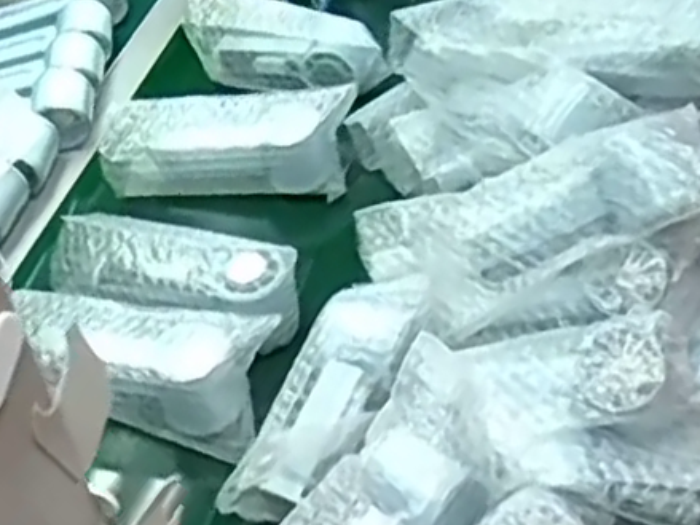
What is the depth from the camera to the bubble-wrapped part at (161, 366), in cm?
70.8
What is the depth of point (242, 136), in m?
0.830
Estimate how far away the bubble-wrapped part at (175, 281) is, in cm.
75.0
